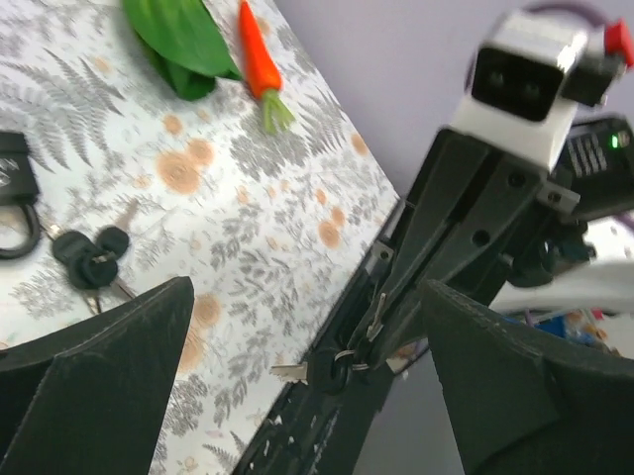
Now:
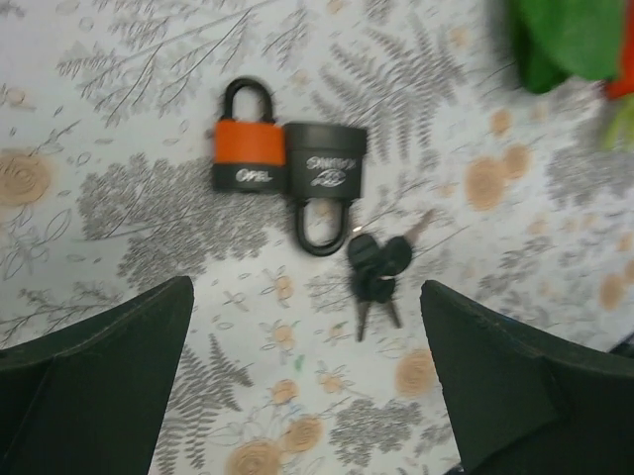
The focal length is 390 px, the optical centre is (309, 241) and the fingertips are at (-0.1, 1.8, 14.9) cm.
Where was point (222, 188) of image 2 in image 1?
out of view
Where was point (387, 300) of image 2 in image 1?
[112, 281]
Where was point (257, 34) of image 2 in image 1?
out of view
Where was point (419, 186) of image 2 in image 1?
[110, 182]
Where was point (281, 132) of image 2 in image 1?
out of view
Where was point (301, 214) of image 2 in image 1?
out of view
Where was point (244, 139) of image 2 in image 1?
out of view
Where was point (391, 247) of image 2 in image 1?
[103, 238]
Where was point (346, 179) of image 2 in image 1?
[12, 180]
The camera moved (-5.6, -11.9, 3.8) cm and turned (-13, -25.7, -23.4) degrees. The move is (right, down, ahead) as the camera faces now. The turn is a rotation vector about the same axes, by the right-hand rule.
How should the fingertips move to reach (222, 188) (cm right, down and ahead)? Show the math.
Same point in image 1: out of view, so can't triangulate
Depth ≈ 23.0 cm
Right of the camera = (x − centre x) × depth ÷ focal length = (222 − 309) × 23.0 ÷ 390 = -5.1 cm
Down from the camera = (y − centre y) × depth ÷ focal length = (188 − 241) × 23.0 ÷ 390 = -3.1 cm
Offset = (right, down, depth) − fingertips = (-5.1, -3.1, 23.0) − (-0.1, 1.8, 14.9) = (-5.0, -4.9, 8.1) cm
If I closed now, would that point be between the fingertips? no
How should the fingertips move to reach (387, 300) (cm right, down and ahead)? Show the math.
Same point in image 1: (112, 281)
Lens distortion: small
With the camera's turn undone = (112, 281) rotated by (13, 25.7, 23.4) degrees = (314, 153)
Shift in y = 153 − 300 = -147 px
Pixels from centre = 153 − 241 = -88 px
Depth = (focal length × move down − pixels from centre × move ahead) ÷ shift = (390 × (-11.9) − (-88) × 3.8) ÷ (-147) = (-4641 − (-334.4)) ÷ (-147) = -4306.6 ÷ (-147) = 29.3 cm
Right of the camera = (x − centre x) × depth ÷ focal length = (387 − 309) × 29.3 ÷ 390 = 5.9 cm
Down from the camera = (y − centre y) × depth ÷ focal length = (300 − 241) × 29.3 ÷ 390 = 4.4 cm
Offset = (right, down, depth) − fingertips = (5.9, 4.4, 29.3) − (-0.1, 1.8, 14.9) = (6.0, 2.6, 14.4) cm
If I closed now, would that point be between the fingertips? no
